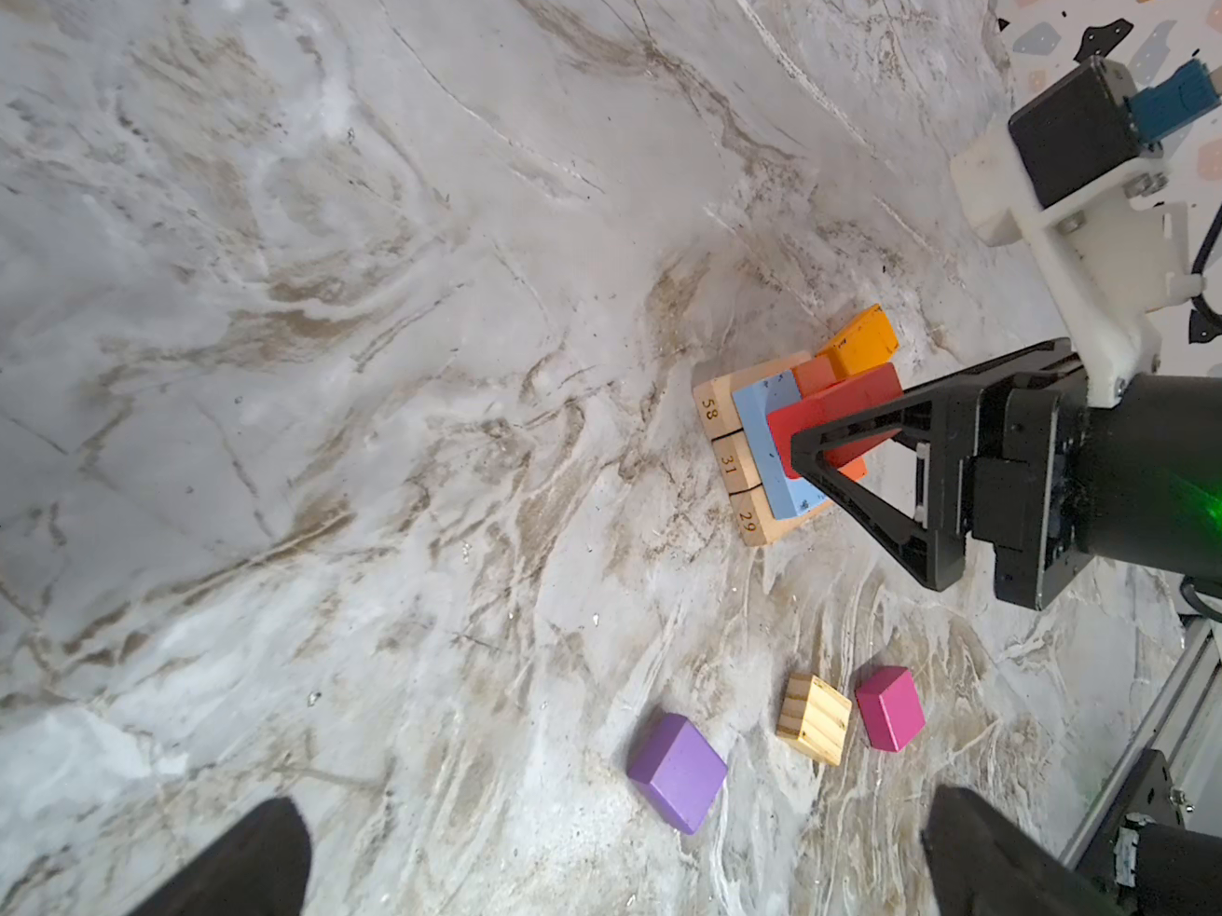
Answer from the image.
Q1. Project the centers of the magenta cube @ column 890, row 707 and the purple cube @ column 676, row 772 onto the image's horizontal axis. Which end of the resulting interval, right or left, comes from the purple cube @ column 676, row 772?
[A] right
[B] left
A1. B

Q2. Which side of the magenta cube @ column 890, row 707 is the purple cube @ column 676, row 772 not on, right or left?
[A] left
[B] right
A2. B

